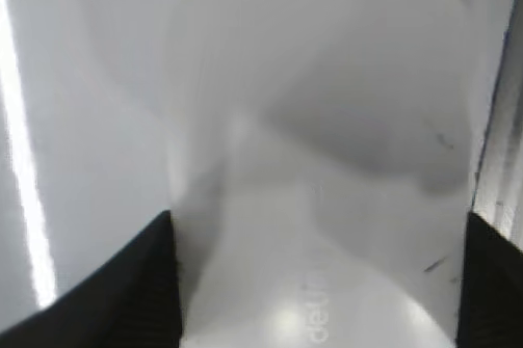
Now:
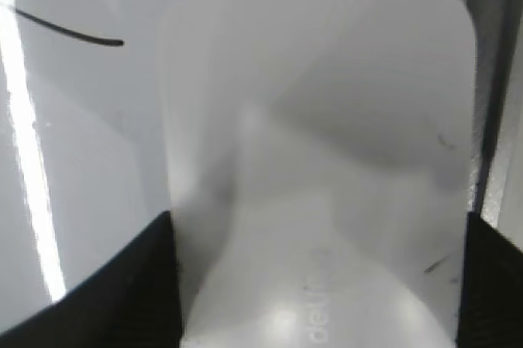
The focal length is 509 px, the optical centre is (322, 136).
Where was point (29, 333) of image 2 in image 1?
on the gripper
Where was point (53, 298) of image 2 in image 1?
hidden
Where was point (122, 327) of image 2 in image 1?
on the gripper
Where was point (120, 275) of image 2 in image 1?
on the gripper
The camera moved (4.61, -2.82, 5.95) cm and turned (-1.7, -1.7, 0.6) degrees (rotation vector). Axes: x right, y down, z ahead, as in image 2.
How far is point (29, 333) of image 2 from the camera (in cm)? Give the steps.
Match in image 1: it moves with the camera, so can't triangulate
Depth ≈ 7.2 cm
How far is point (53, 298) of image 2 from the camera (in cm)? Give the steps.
Match in image 1: hidden, so can't triangulate
Depth ≈ 17.6 cm
